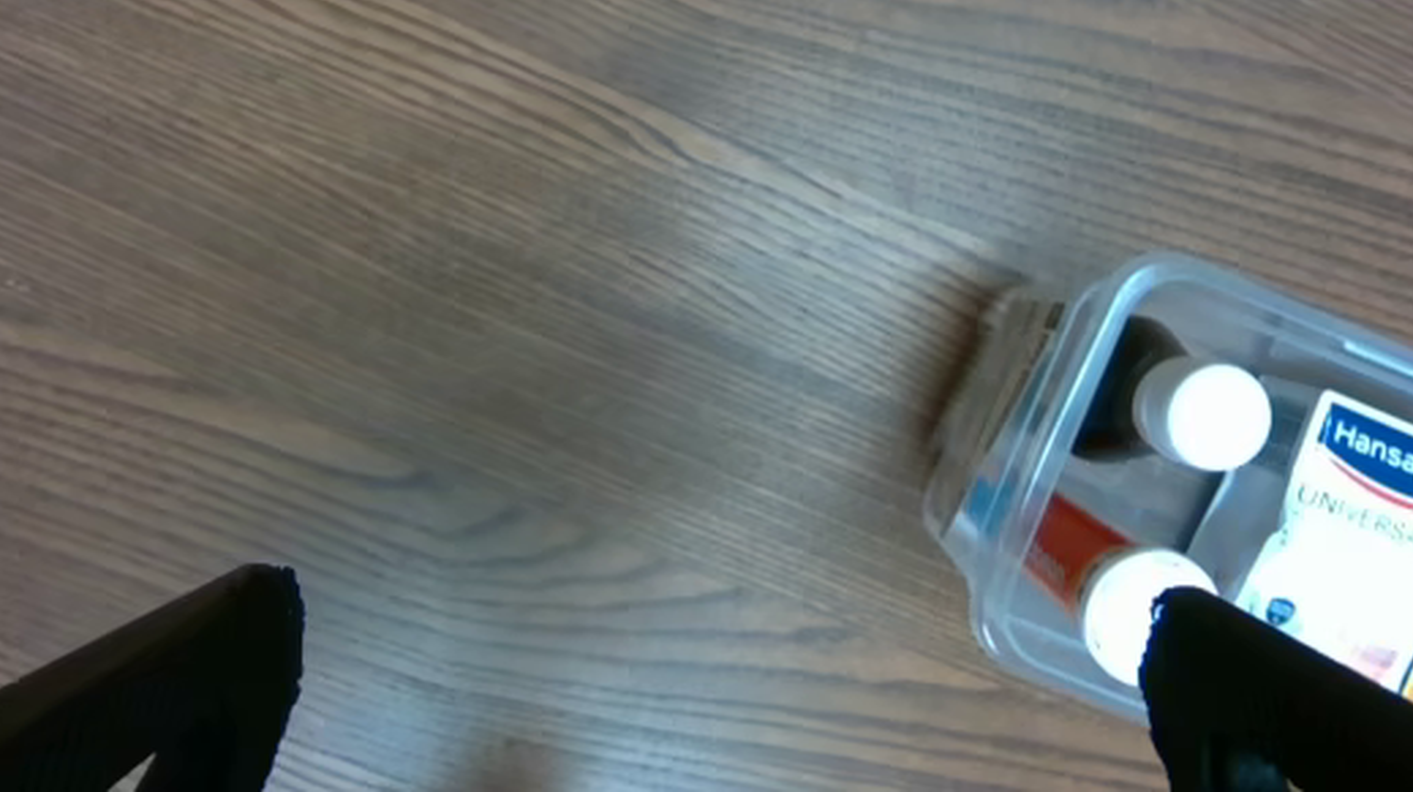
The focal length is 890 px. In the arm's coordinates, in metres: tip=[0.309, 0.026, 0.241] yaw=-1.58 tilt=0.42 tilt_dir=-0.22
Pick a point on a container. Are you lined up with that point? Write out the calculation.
Container: pixel (1191, 510)
Where the gripper would land: (658, 359)
Error right in the picture ≈ 0.222 m
Error up in the picture ≈ -0.062 m
Picture right, in the arm's axes = (cos(yaw), sin(yaw)) = (cos(-1.58), sin(-1.58)) = (-0.009, -1.000)
Picture up, in the arm's axes = (-sin(yaw), cos(yaw)) = (1.000, -0.009)
Move = error right * picture right + error up * picture up = 0.222 * (-0.009, -1.000) + (-0.062) * (1.000, -0.009) = (-0.064, -0.221) m
New position = tip + move = (0.309, 0.026) + (-0.064, -0.221) = (0.245, -0.195) m
Distance to move = sqrt((-0.064)^2 + (-0.221)^2) = 0.230 m
Lined up (within 0.02 m)? 0.230 >= 0.02, so no
